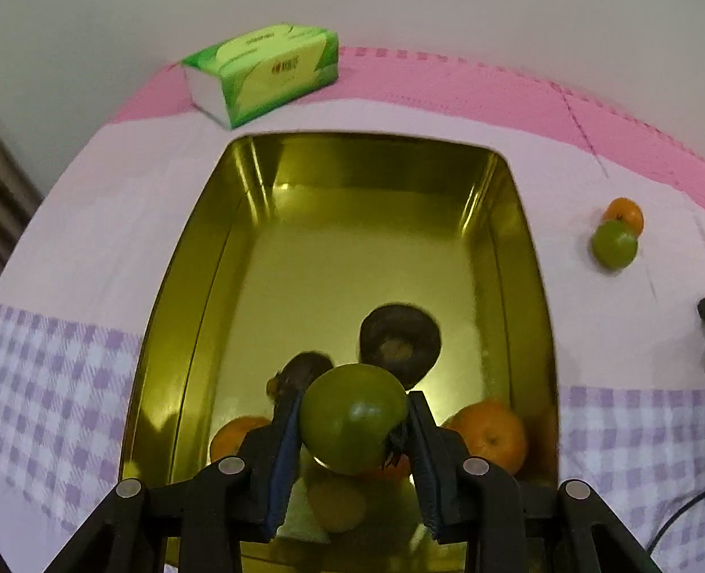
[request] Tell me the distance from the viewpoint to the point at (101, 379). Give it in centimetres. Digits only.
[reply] 16.7
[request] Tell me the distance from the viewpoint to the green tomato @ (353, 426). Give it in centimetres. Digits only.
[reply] 9.4
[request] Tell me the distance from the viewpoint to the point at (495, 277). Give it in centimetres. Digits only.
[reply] 20.1
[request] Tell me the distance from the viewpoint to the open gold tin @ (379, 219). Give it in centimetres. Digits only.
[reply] 22.4
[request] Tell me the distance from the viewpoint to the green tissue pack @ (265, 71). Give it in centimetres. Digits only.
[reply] 26.2
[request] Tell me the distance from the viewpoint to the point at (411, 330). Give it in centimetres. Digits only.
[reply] 15.6
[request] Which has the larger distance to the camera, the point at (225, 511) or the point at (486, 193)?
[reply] point at (486, 193)
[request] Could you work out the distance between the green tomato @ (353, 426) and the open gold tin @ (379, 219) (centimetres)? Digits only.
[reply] 15.6
